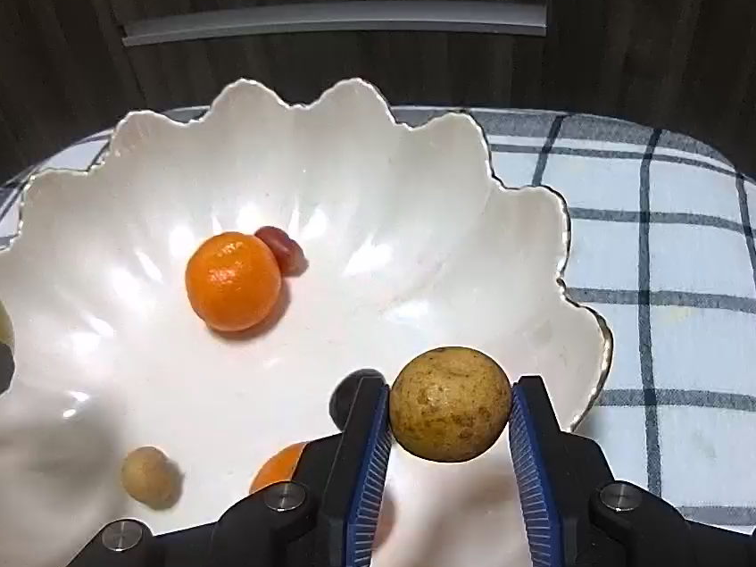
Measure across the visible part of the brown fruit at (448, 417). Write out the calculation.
Actual size ≈ 2.5 cm
Edge pixels: (446, 464), (453, 347)
Size in the image = √((453 - 446)² + (464 - 347)²) = 117 px
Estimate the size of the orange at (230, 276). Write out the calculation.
Actual size ≈ 4.5 cm
Edge pixels: (217, 235), (249, 332)
Size in the image = √((249 - 217)² + (332 - 235)²) = 102 px
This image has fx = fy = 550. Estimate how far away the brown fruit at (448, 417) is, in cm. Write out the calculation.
Distance = focal length · actual size / size in the image = 550 · 2.5 / 117 = 11.8 cm
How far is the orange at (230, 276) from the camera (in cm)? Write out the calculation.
Distance = focal length · actual size / size in the image = 550 · 4.5 / 102 = 24.3 cm
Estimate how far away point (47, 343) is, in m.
0.218
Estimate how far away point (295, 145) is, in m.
0.273
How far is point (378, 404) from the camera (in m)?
0.110
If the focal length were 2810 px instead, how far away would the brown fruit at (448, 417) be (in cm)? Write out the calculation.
Distance = focal length · actual size / size in the image = 2810 · 2.5 / 117 = 60.0 cm
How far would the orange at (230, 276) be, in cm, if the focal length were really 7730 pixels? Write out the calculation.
Distance = focal length · actual size / size in the image = 7730 · 4.5 / 102 = 341.0 cm
